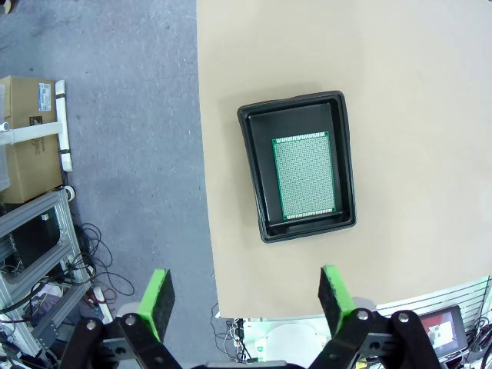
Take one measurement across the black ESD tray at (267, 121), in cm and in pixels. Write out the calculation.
Real span ≈ 13.3 cm
Edges: (251, 175), (350, 157)
Apparent span = √((350 − 251)² + (175 − 157)²) = 101 px
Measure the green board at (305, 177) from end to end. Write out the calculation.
Real span ≈ 11.9 cm
Edges: (300, 135), (311, 215)
Apparent span = √((311 − 300)² + (215 − 135)²) = 81 px
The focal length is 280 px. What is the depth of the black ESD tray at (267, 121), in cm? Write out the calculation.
Distance = focal length × real span ÷ apparent span = 280 × 13.3 ÷ 101 = 36.9 cm
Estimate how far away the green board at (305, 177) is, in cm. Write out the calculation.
Distance = focal length × real span ÷ apparent span = 280 × 11.9 ÷ 81 = 41.1 cm
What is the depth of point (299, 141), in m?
0.373
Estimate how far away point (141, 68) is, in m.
1.169
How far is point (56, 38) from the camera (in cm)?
110.5
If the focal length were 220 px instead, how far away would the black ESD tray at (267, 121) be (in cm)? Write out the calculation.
Distance = focal length × real span ÷ apparent span = 220 × 13.3 ÷ 101 = 29.0 cm
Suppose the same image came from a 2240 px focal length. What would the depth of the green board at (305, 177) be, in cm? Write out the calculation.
Distance = focal length × real span ÷ apparent span = 2240 × 11.9 ÷ 81 = 329.1 cm
